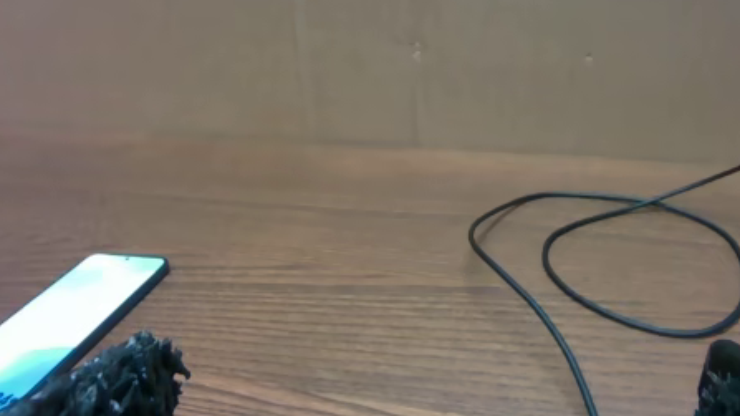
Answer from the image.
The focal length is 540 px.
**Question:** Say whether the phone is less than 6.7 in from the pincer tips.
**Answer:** no

